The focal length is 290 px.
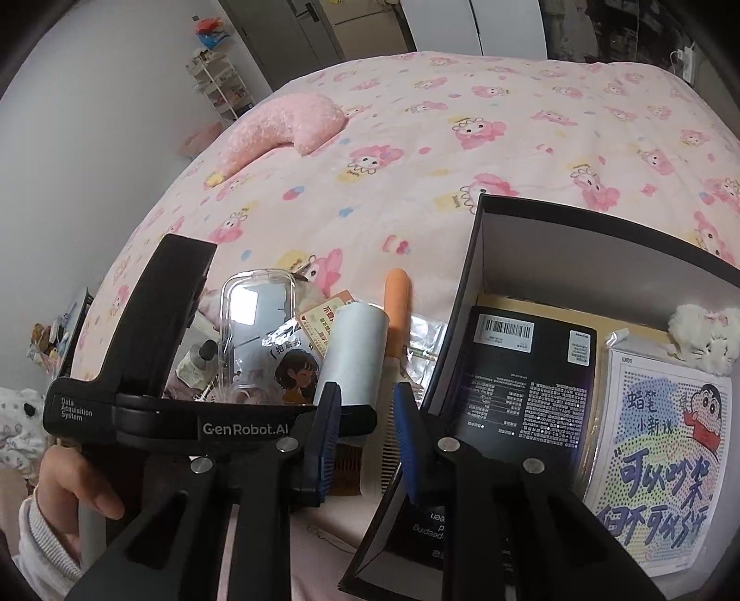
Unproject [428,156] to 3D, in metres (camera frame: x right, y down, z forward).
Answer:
(0.084, -0.218, 0.339)

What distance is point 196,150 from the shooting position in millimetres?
1529

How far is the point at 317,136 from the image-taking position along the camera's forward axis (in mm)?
451

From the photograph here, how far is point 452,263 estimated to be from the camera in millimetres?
256

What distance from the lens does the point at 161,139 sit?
54.10 inches

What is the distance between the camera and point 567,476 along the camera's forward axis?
0.12 metres

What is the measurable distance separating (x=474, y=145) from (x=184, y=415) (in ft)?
1.39

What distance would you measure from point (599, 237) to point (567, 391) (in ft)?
0.35

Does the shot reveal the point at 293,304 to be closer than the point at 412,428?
No

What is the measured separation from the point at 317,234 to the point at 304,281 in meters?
0.09

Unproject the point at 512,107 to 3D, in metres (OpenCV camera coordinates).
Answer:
(0.264, -0.377, 0.362)

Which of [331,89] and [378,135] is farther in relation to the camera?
[331,89]

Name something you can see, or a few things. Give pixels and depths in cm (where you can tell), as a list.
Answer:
- black box (577, 258): 16.6 cm
- comb (388, 448): 18.9 cm
- small white plush toy (703, 337)
- small bottle (199, 361): 22.7 cm
- pink bed (416, 138): 36.8 cm
- printed picture sheet (661, 462)

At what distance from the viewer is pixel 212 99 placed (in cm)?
155.4

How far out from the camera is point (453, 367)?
0.18 meters

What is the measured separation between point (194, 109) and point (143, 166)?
2.034 ft

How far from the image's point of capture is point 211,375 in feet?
0.76

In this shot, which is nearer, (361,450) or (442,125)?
(361,450)
